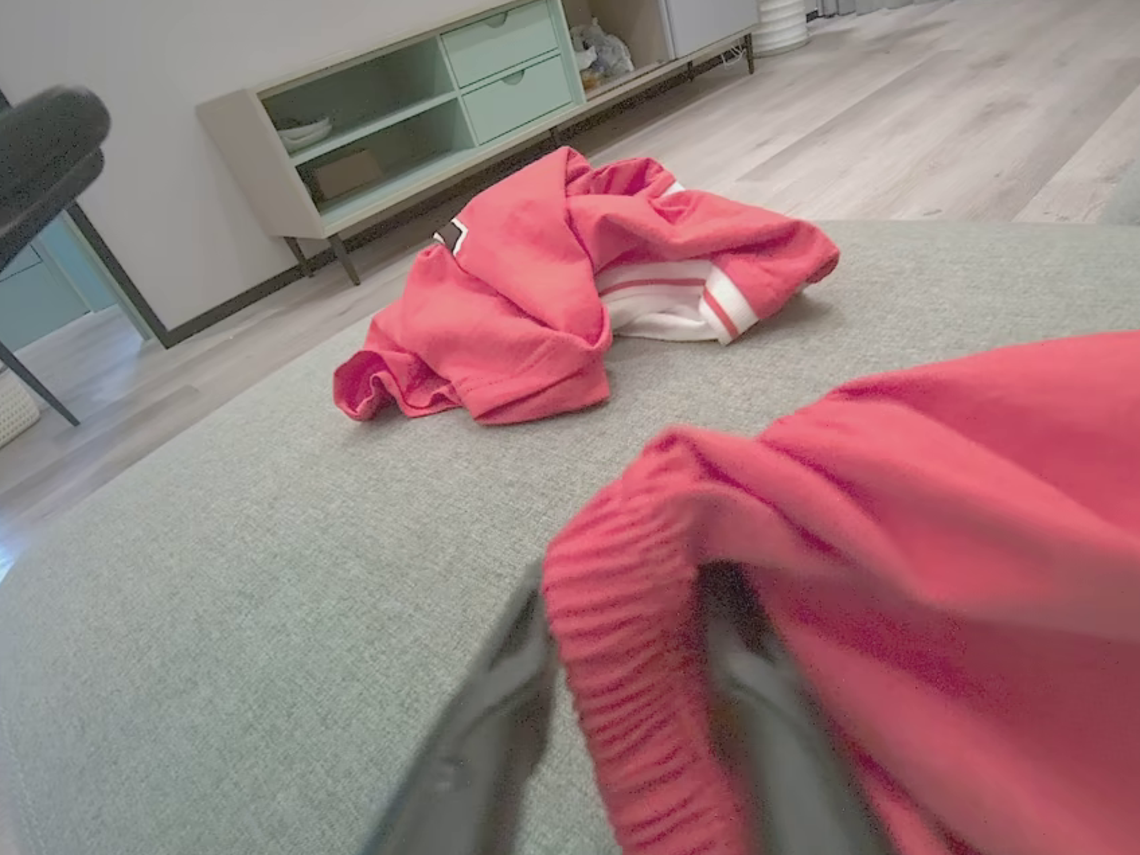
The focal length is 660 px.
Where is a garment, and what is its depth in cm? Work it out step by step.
Position in the image: (584, 252)
Edges: (334, 388), (736, 203)
Size in the image = sqrt((736 - 334)**2 + (388 - 203)**2) = 443 px
True size ~ 19.5 cm
Distance = focal length * true size / size in the image = 660 * 19.5 / 443 = 29.1 cm
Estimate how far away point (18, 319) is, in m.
2.265
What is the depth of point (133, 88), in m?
1.600
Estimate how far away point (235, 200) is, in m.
1.847
